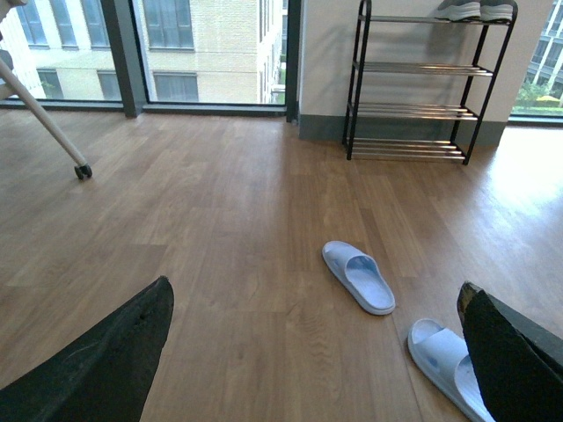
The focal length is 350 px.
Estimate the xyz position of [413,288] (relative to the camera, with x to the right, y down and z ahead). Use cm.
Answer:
(30.8, 16.9, 81.1)

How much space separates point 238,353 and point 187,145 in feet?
3.571

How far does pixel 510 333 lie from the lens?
0.078 meters

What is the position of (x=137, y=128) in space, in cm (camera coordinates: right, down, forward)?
(-69.8, -42.5, 170.2)

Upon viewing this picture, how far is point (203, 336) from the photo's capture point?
2.260 feet

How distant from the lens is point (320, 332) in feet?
2.307

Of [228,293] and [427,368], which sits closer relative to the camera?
[427,368]

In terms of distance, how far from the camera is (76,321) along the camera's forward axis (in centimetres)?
70.2

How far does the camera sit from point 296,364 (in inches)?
25.28

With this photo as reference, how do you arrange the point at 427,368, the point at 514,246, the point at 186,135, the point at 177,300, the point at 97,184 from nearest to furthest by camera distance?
the point at 427,368 → the point at 177,300 → the point at 514,246 → the point at 97,184 → the point at 186,135

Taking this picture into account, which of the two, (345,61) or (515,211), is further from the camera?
(345,61)

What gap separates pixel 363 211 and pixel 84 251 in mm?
791

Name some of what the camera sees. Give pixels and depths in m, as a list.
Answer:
- small castor (81, 171): 1.245 m

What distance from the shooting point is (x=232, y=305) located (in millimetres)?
755

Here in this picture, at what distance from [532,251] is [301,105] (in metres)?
1.008

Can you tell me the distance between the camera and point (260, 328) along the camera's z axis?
70.8 centimetres

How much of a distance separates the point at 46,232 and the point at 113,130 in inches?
33.71

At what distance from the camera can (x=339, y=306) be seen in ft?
2.502
